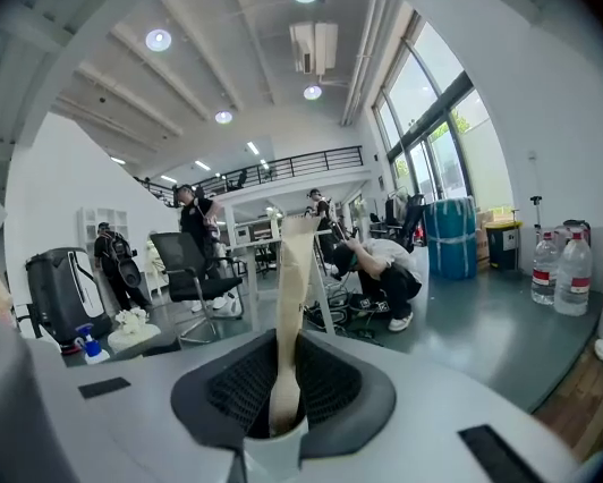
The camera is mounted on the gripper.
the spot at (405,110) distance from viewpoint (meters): 3.19
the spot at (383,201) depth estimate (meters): 4.97
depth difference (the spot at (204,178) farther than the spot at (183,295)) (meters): 5.56
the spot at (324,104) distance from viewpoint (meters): 5.47
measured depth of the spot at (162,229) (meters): 3.70
